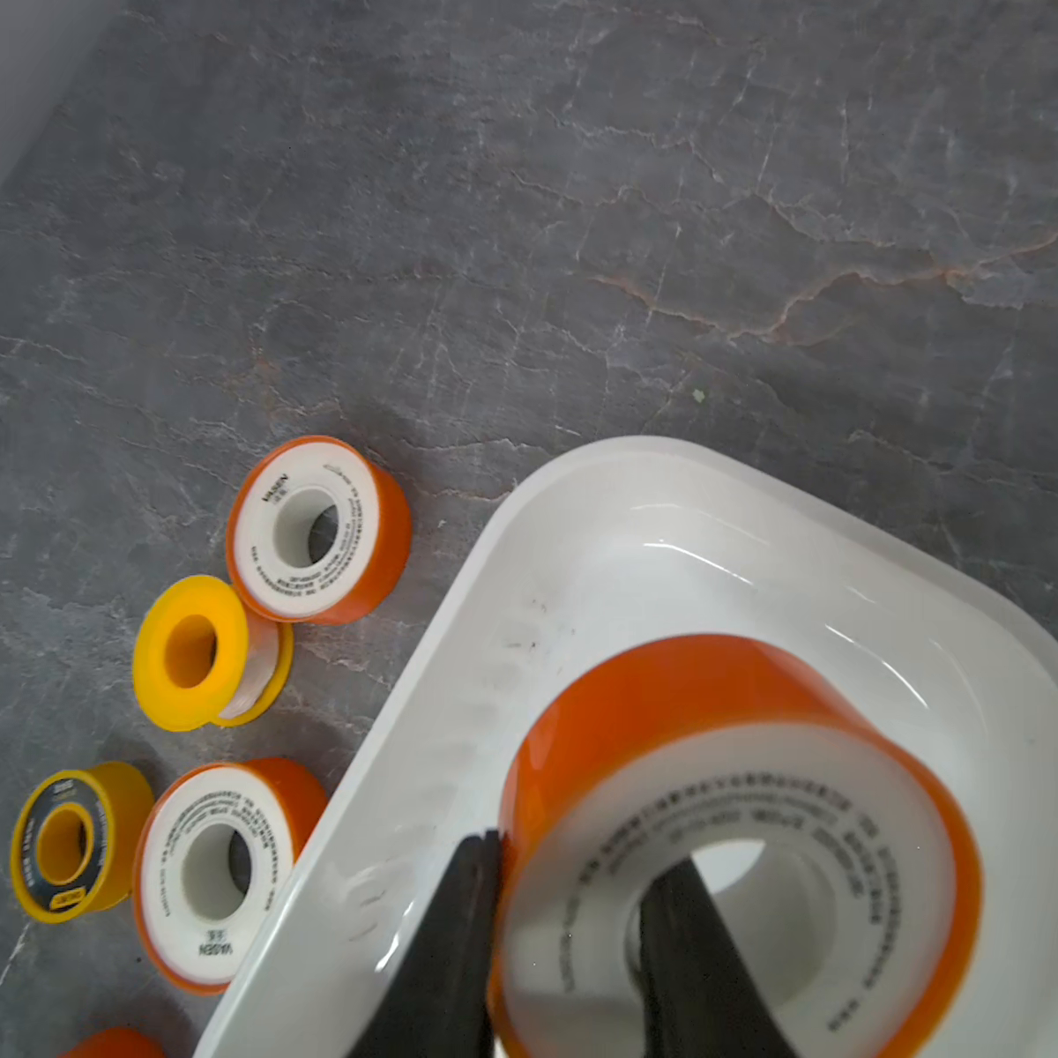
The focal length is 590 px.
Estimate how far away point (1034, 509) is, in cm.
19.5
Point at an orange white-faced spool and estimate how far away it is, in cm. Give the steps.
Pixel: (312, 479)
Edges: (236, 499), (401, 572)
Size in the image = √((401 - 236)² + (572 - 499)²) = 180 px
True size ≈ 7.6 cm
Distance from the camera = focal length × true size / size in the image = 590 × 7.6 / 180 = 24.9 cm
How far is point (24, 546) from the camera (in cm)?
30.7
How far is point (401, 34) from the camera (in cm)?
31.4
